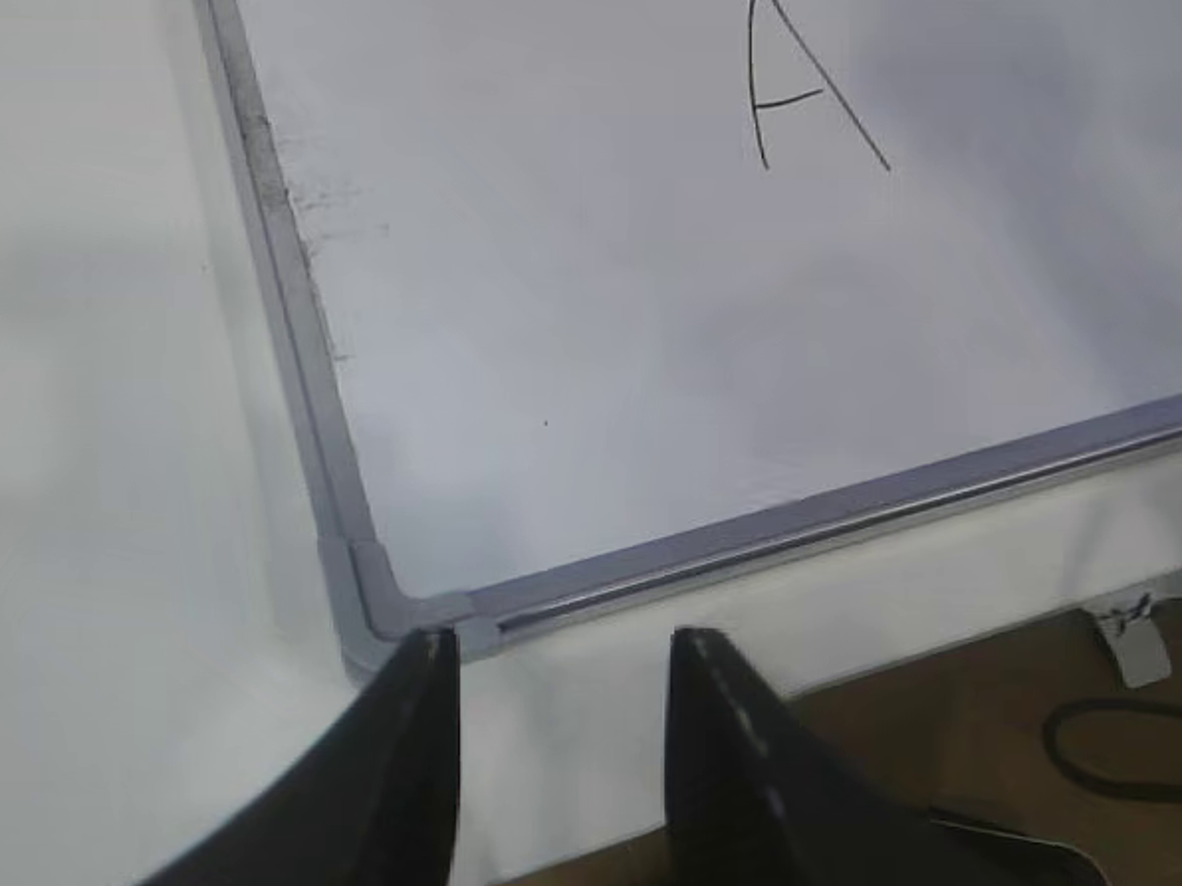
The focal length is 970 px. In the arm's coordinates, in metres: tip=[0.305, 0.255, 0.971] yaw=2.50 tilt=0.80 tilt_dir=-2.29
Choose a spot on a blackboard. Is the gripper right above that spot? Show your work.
Blackboard: at (707, 563)
Going straight down, the gripper lands at: (501, 825)
Offset right in the picture: about 0.067 m
Offset up in the picture: about 0.082 m
Picture right, in the arm's axes = (cos(yaw), sin(yaw)) = (cos(2.50), sin(2.50)) = (-0.801, 0.598)
Picture up, in the arm's axes = (-sin(yaw), cos(yaw)) = (-0.598, -0.801)
Move = offset right * picture right + offset up * picture up = 0.067 * (-0.801, 0.598) + 0.082 * (-0.598, -0.801) = (-0.103, -0.026) m
Goal = tip + move = (0.305, 0.255) + (-0.103, -0.026) = (0.202, 0.229) m
Length of the move = sqrt((-0.103)^2 + (-0.026)^2) = 0.106 m
Lined up (within 0.02 m)? 0.106 >= 0.02, so no
